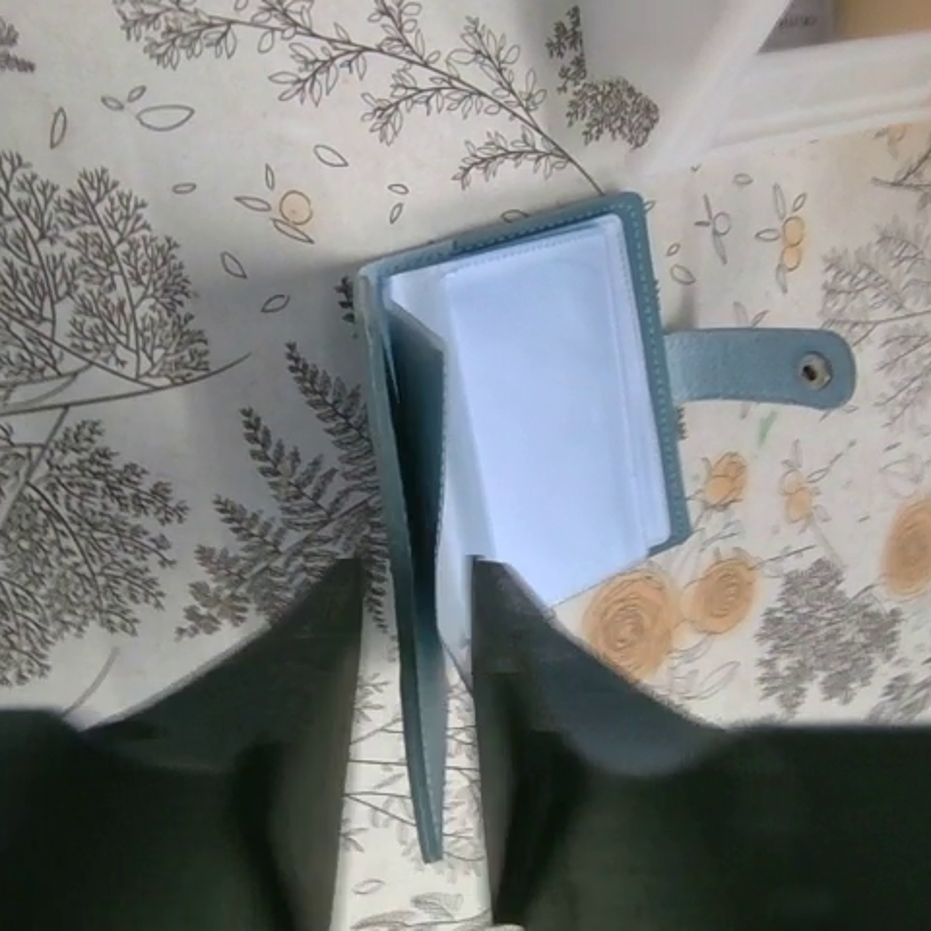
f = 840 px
**which way should the gripper go, right or left, to line up with the card holder at (532, 379)?**
right

**If the gripper travels 20 centimetres the way it's pointing, do its fingertips pass the point level with the card holder at (532, 379)? Yes or no?**
yes

